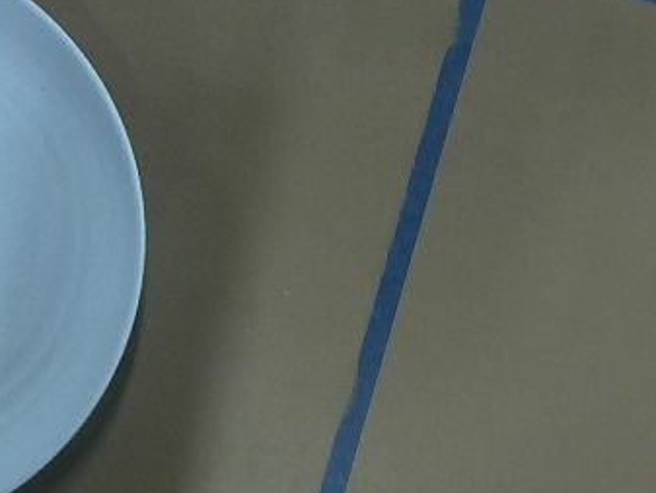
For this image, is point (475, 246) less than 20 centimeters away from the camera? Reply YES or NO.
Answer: NO
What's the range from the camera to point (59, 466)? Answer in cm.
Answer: Looks like 37.9 centimeters.
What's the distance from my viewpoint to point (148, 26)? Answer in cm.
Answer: About 36.5 centimeters from the camera.
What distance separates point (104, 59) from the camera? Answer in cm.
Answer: Roughly 36.6 centimeters.
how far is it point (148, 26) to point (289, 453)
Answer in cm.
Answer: Estimated: 18.4 centimeters.
